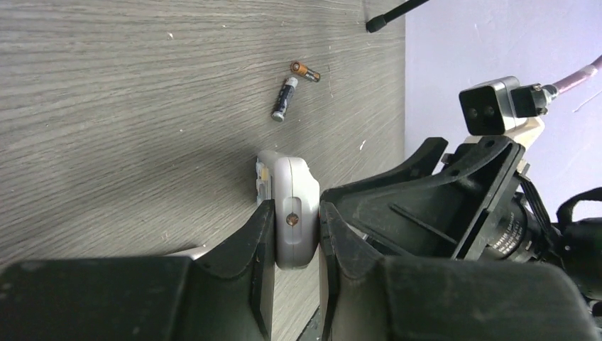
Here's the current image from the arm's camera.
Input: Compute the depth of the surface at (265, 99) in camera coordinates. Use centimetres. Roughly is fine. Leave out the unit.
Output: 25
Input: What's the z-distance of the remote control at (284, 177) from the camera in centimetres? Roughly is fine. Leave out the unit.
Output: 12
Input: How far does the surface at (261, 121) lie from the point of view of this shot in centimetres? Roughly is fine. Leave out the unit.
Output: 25
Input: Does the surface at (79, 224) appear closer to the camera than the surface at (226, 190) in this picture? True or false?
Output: true
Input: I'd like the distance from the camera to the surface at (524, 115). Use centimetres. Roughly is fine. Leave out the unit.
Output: 23
